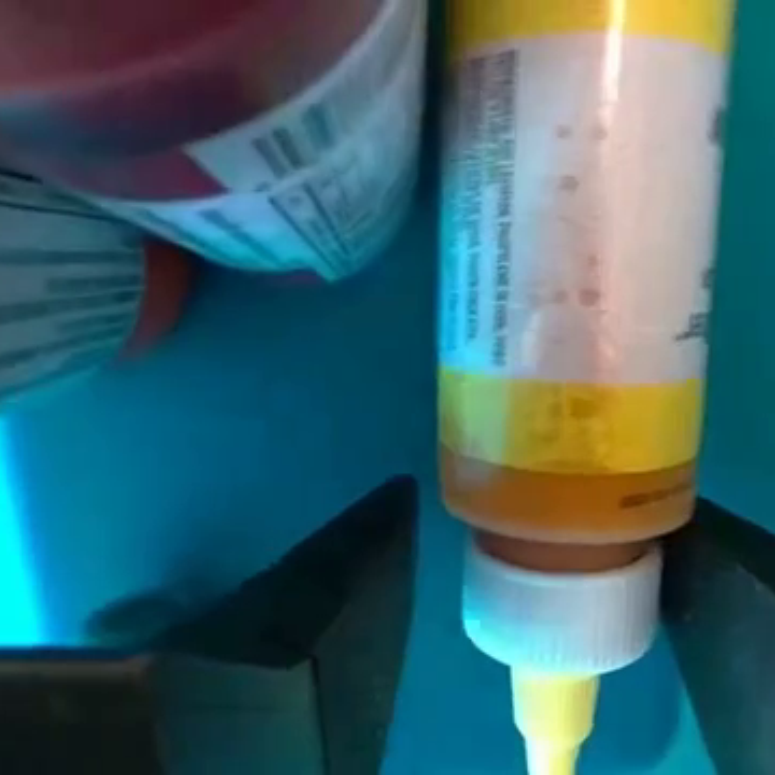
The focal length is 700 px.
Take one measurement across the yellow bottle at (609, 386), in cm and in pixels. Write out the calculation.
Actual size: about 3.2 cm
Edge pixels: (440, 379), (702, 390)
Size in pixels = sqrt((702 - 440)^2 + (390 - 379)^2) = 262 px
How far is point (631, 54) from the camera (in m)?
0.071
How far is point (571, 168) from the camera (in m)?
0.073
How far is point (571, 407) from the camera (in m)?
0.077
